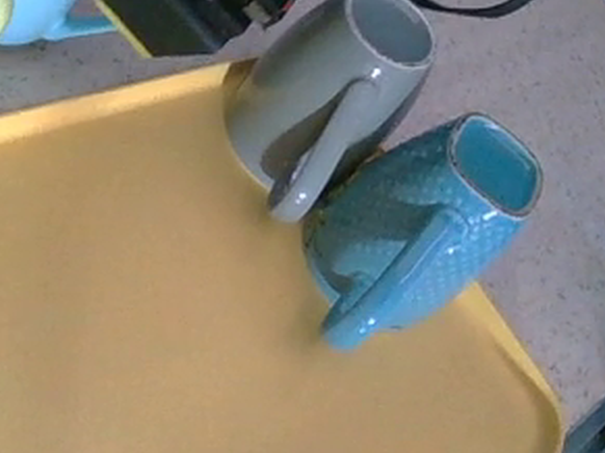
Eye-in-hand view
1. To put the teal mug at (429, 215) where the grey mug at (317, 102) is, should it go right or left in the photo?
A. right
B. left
B.
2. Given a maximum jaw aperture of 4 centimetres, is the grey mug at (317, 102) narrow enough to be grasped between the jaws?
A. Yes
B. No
B.
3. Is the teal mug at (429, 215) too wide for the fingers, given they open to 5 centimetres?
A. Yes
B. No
A.
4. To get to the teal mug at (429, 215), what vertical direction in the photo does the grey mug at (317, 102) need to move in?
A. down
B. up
A.
